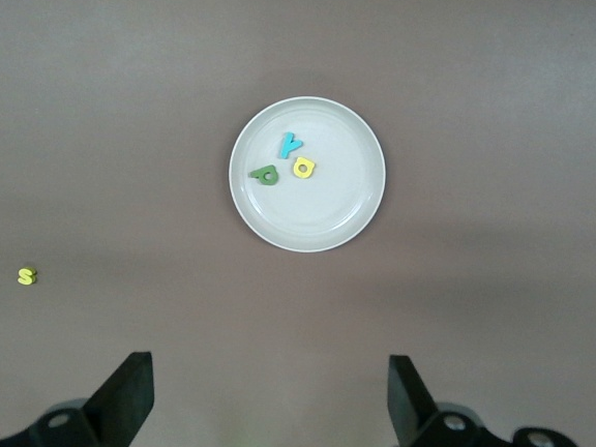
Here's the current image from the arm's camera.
depth of the point at x=511, y=117
No need to be exact.
Roughly 505 mm
the depth at the point at x=410, y=156? No need to be exact.
Roughly 521 mm
camera to the point at x=101, y=167 distance pls
No need to be exact.
Roughly 538 mm
Check: the point at x=245, y=103 nearer than 300 mm to camera?
No
From this vantage point, how far off is the point at x=592, y=128? No need to be exact.
Roughly 505 mm
How far is the point at x=410, y=156 from the point at x=101, y=167? No need to be exact.
Roughly 412 mm
What's the camera's distance to the point at x=176, y=137? No need to be exact.
Roughly 525 mm
